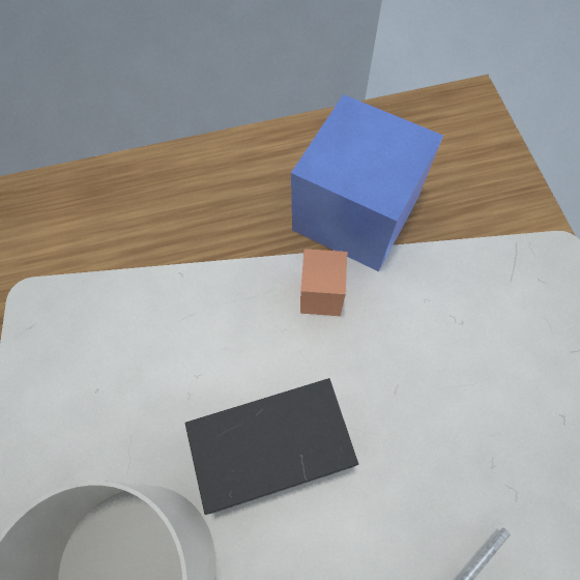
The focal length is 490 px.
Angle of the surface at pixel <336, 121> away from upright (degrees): 90°
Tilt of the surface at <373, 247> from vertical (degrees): 0°
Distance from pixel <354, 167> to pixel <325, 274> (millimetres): 54 millimetres
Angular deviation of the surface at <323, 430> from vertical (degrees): 90°
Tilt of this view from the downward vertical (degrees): 23°
